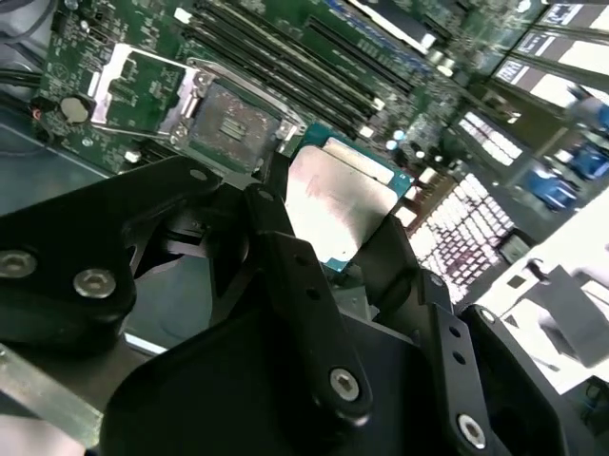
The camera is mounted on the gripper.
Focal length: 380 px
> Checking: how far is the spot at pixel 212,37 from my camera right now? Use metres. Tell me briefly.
Roughly 0.264 meters from the viewpoint.
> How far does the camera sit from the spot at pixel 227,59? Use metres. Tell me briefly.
Roughly 0.270 meters.
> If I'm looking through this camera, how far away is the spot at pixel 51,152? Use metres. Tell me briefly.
0.306 meters.
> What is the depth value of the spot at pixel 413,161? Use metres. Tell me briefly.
I'd estimate 0.308 meters.
